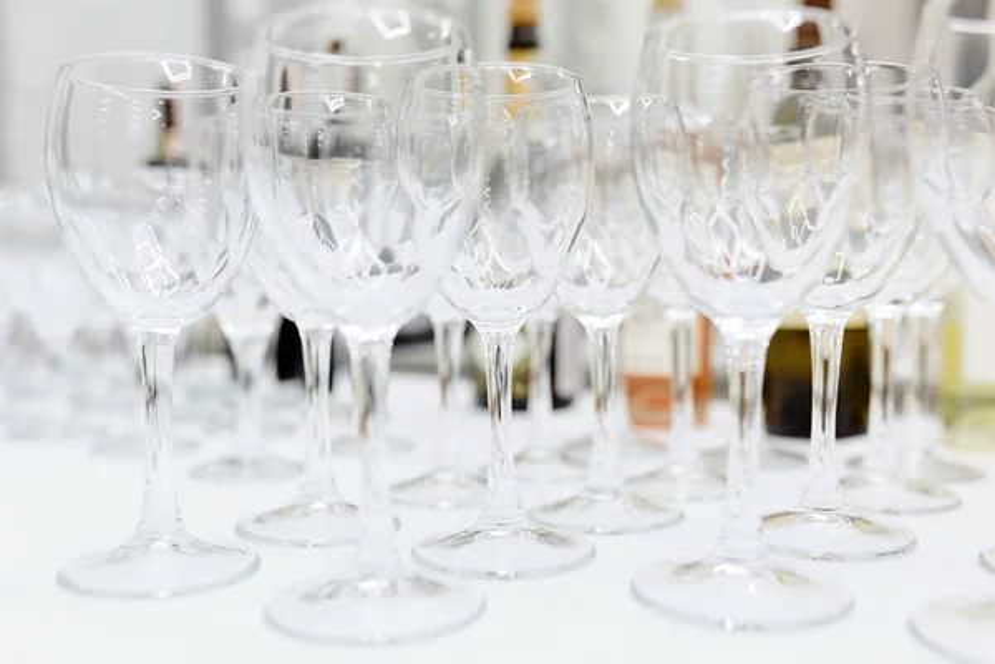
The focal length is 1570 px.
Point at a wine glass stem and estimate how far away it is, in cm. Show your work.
Position in the image: (373, 449)
Edge pixels: (368, 336), (378, 573)
Size in the image = √((378 - 368)² + (573 - 336)²) = 237 px
Real size ≈ 7.2 cm
Distance from the camera = focal length × real size / size in the image = 1570 × 7.2 / 237 = 47.7 cm
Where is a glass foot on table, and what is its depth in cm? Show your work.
Position in the image: (375, 610)
Edge pixels: (266, 613), (485, 605)
Size in the image = √((485 - 266)² + (613 - 605)²) = 219 px
Real size ≈ 6.4 cm
Distance from the camera = focal length × real size / size in the image = 1570 × 6.4 / 219 = 45.9 cm
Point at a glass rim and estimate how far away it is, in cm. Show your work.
Position in the image: (757, 17)
Edge pixels: (650, 34), (856, 32)
Size in the image = √((856 - 650)² + (34 - 32)²) = 206 px
Real size ≈ 6.8 cm
Distance from the camera = focal length × real size / size in the image = 1570 × 6.8 / 206 = 51.8 cm
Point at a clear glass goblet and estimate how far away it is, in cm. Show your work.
Position in the image: (737, 278)
Edge pixels: (732, 14), (747, 626)
Size in the image = √((747 - 732)² + (626 - 14)²) = 612 px
Real size ≈ 18.5 cm
Distance from the camera = focal length × real size / size in the image = 1570 × 18.5 / 612 = 47.5 cm
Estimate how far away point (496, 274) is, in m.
0.495
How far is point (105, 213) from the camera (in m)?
0.503
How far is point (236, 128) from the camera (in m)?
0.492
